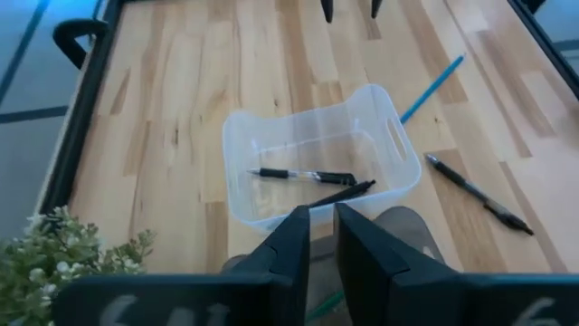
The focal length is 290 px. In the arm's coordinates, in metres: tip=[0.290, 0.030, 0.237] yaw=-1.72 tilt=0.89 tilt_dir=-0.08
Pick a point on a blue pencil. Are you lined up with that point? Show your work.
Blue pencil: at (449, 71)
Going straight down, the gripper lands at: (325, 298)
Error right in the image ≈ 0.210 m
Error up in the image ≈ 0.316 m
Image right, in the arm's axes = (cos(yaw), sin(yaw)) = (cos(-1.72), sin(-1.72)) = (-0.149, -0.989)
Image up, in the arm's axes = (-sin(yaw), cos(yaw)) = (0.989, -0.149)
Move = error right · image right + error up · image up = 0.210 · (-0.149, -0.989) + 0.316 · (0.989, -0.149) = (0.281, -0.255) m
Target = tip + move = (0.290, 0.030) + (0.281, -0.255) = (0.571, -0.225) m
Distance to move = √(0.281² + (-0.255)²) = 0.379 m
Lined up (within 0.02 m)? 0.379 ≥ 0.02, so no
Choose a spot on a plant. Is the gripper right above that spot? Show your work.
Plant: at (61, 262)
Going straight down, the gripper lands at: (325, 298)
Error right in the image ≈ -0.162 m
Error up in the image ≈ 0.003 m
Image right, in the arm's axes = (cos(yaw), sin(yaw)) = (cos(-1.72), sin(-1.72)) = (-0.149, -0.989)
Image up, in the arm's axes = (-sin(yaw), cos(yaw)) = (0.989, -0.149)
Move = error right · image right + error up · image up = -0.162 · (-0.149, -0.989) + 0.003 · (0.989, -0.149) = (0.027, 0.160) m
Target = tip + move = (0.290, 0.030) + (0.027, 0.160) = (0.317, 0.190) m
Distance to move = √(0.027² + 0.160²) = 0.162 m
Lined up (within 0.02 m)? 0.162 ≥ 0.02, so no
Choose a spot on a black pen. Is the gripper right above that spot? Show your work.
Black pen: at (509, 220)
Going straight down, the gripper lands at: (325, 298)
Error right in the image ≈ 0.218 m
Error up in the image ≈ 0.078 m
Image right, in the arm's axes = (cos(yaw), sin(yaw)) = (cos(-1.72), sin(-1.72)) = (-0.149, -0.989)
Image up, in the arm's axes = (-sin(yaw), cos(yaw)) = (0.989, -0.149)
Move = error right · image right + error up · image up = 0.218 · (-0.149, -0.989) + 0.078 · (0.989, -0.149) = (0.045, -0.227) m
Target = tip + move = (0.290, 0.030) + (0.045, -0.227) = (0.335, -0.197) m
Distance to move = √(0.045² + (-0.227)²) = 0.231 m
Lined up (within 0.02 m)? 0.231 ≥ 0.02, so no
